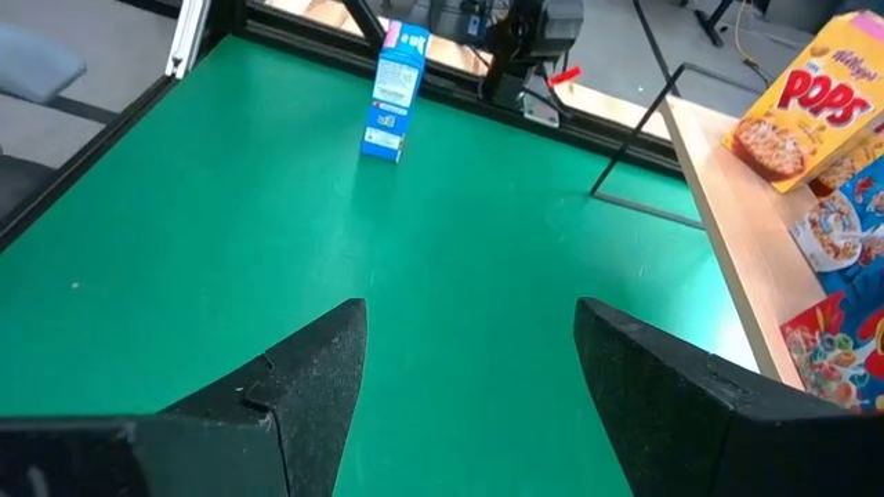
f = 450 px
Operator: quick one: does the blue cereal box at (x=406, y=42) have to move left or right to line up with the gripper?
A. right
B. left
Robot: A. right
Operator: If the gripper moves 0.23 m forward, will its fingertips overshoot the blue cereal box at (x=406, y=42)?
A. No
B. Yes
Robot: A. No
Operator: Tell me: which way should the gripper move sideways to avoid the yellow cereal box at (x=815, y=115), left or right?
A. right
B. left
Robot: B. left
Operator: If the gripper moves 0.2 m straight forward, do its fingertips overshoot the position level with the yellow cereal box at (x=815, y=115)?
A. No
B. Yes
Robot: A. No
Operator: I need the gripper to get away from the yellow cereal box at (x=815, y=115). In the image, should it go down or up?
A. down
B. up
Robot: A. down
